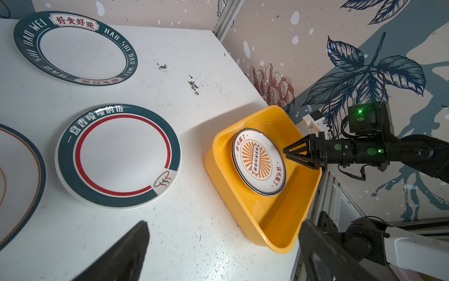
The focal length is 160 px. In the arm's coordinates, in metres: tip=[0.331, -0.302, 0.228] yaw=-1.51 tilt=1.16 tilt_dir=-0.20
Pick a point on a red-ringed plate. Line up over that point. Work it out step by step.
Red-ringed plate: at (116, 156)
Where the gripper would land: (151, 248)
Offset right in the image: about -0.089 m
Offset up in the image: about 0.124 m
Image right, in the arm's axes = (cos(yaw), sin(yaw)) = (cos(-1.51), sin(-1.51)) = (0.061, -0.998)
Image up, in the arm's axes = (-sin(yaw), cos(yaw)) = (0.998, 0.061)
Move = offset right * image right + offset up * image up = -0.089 * (0.061, -0.998) + 0.124 * (0.998, 0.061) = (0.118, 0.096) m
Goal = tip + move = (0.331, -0.302) + (0.118, 0.096) = (0.449, -0.206) m
Length of the move = sqrt(0.118^2 + 0.096^2) = 0.152 m
Already lined up (within 0.02 m)? 0.152 >= 0.02, so no
